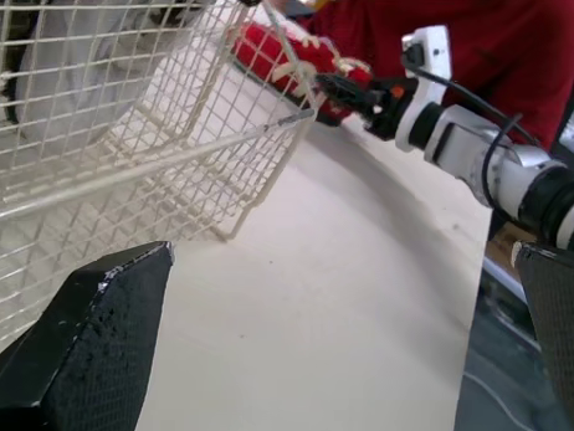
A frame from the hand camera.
**For the log: distance between point (134, 409) and point (400, 313)?
A) 288mm B) 153mm C) 1024mm D) 543mm**
A

**I want to know how far point (425, 65) is from point (144, 313).
A) 192mm B) 88mm C) 419mm**
C

**Which is the more faraway one, point (87, 285) or point (350, 406)?
A) point (87, 285) B) point (350, 406)**
B

**Okay, how far behind point (134, 409) does point (400, 313) sit?
A) 265mm B) 548mm C) 381mm**
A

**what is distance of point (434, 86) to the camera
A) 1887mm B) 3866mm C) 449mm D) 921mm**
C

**Please compare point (425, 65) and point (144, 313) and say which is nearer to the camera.
A) point (144, 313) B) point (425, 65)**
A

